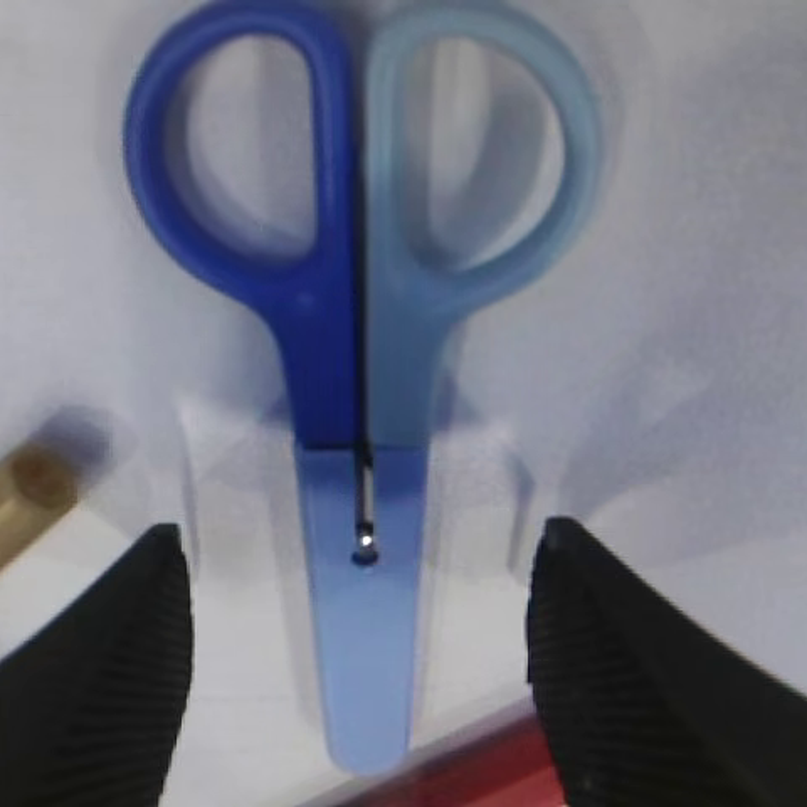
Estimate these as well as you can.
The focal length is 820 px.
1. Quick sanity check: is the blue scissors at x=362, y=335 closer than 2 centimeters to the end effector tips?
Nope
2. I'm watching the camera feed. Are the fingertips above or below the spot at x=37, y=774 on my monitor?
Above
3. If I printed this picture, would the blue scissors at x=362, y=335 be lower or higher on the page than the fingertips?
Higher
